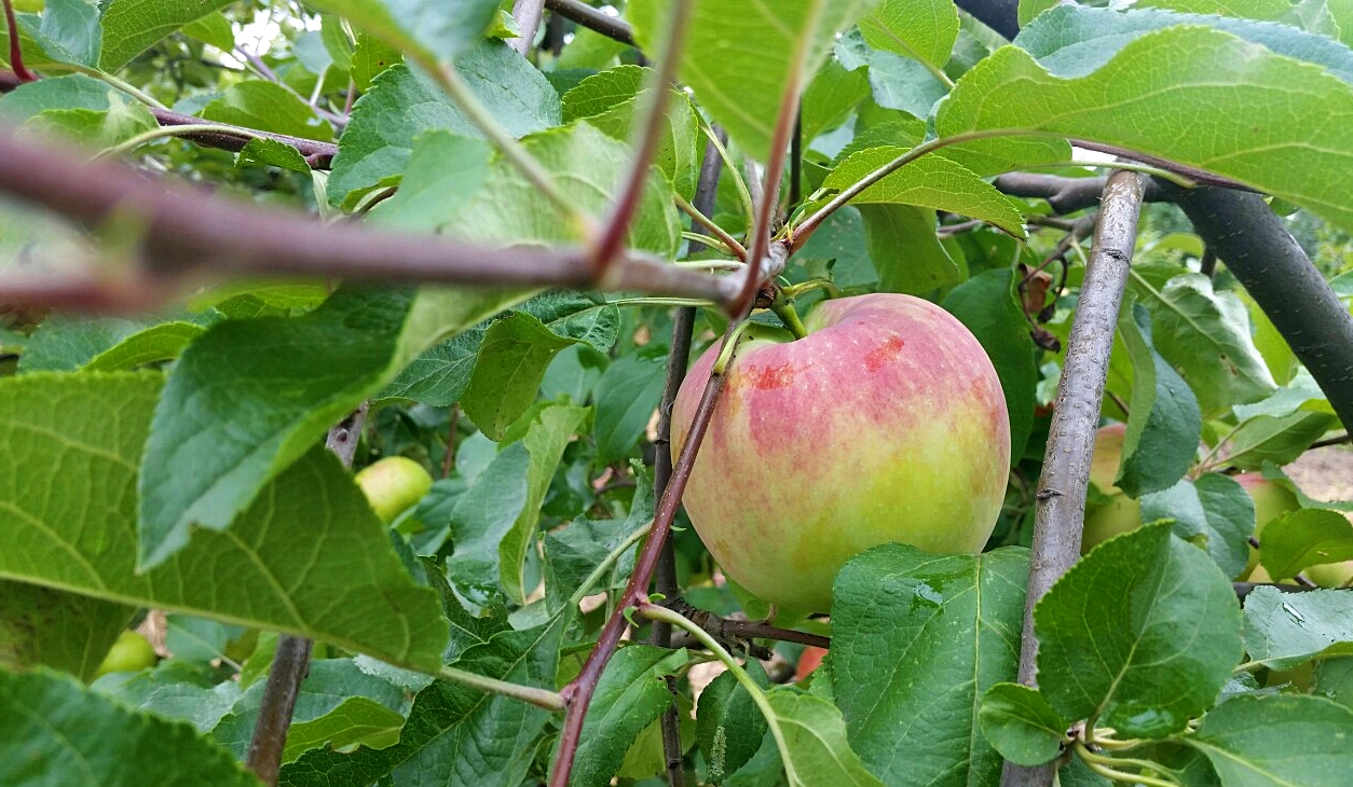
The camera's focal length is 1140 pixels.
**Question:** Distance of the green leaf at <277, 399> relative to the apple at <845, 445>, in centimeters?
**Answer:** 14.0

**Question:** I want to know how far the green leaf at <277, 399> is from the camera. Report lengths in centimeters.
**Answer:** 17.9

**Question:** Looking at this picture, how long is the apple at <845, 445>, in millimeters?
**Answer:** 83

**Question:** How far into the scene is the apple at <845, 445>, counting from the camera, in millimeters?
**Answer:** 274

